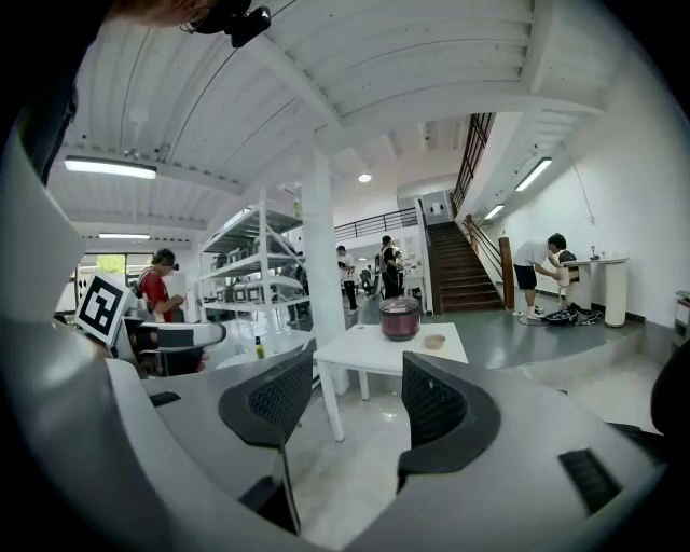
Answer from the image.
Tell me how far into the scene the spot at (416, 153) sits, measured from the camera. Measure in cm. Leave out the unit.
618.4
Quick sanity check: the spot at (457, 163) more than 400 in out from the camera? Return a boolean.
false
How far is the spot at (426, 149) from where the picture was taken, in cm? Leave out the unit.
572.7
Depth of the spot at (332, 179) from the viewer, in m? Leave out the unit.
7.293
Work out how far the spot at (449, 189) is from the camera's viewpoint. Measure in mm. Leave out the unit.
6143
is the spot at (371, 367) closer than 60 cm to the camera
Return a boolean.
false
